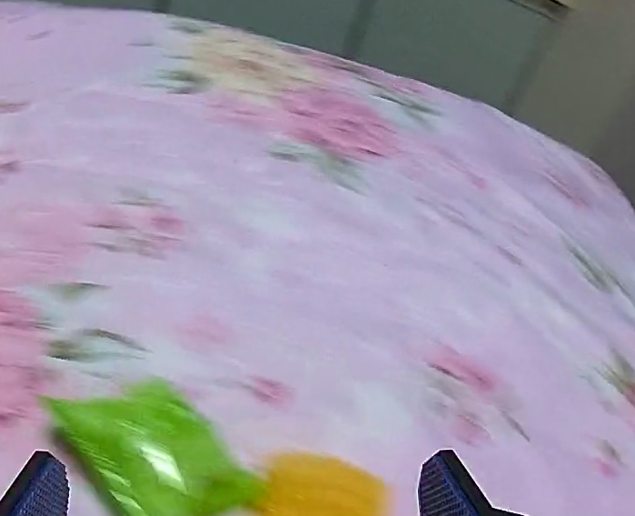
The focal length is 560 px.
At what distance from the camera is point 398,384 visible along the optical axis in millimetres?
230

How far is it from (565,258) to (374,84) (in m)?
0.192

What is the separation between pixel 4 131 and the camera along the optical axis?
0.256 metres

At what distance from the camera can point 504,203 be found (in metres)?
0.364

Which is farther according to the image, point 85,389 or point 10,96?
point 10,96

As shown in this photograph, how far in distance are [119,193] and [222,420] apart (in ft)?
0.405

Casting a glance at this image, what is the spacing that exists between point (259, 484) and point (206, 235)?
0.122 m

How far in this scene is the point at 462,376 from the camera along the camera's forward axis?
24.5 cm

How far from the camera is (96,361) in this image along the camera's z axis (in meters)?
0.189

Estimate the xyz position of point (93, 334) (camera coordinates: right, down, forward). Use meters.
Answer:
(-0.083, 0.028, 0.195)

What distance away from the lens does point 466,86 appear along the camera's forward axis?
112.1 centimetres

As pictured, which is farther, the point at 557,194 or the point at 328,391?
the point at 557,194

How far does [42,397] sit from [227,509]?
0.243 ft

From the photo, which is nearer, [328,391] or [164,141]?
[328,391]

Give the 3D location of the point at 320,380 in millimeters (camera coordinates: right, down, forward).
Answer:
(1, 48, 218)

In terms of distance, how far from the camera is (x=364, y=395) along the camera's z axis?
0.723 feet

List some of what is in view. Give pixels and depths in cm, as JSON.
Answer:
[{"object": "pink floral cloth", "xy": [331, 224], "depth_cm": 28.7}, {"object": "green wrapper", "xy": [153, 461], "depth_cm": 14.7}]

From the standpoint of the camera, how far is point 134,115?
11.75 inches
